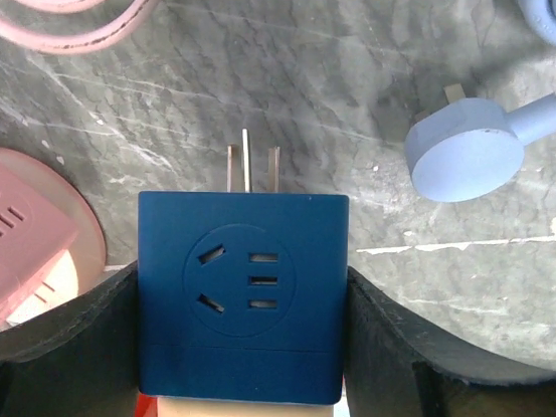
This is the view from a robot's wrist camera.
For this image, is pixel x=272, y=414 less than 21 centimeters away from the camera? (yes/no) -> Yes.
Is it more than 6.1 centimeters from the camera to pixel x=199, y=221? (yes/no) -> Yes.
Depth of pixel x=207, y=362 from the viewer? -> Around 11.6 centimeters.
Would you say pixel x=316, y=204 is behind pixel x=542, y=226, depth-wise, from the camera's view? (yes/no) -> No.
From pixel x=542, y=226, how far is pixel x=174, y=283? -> Around 15.9 centimeters.
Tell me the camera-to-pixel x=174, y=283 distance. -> Around 12.1 centimeters.
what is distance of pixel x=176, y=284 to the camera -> Around 12.0 centimeters.
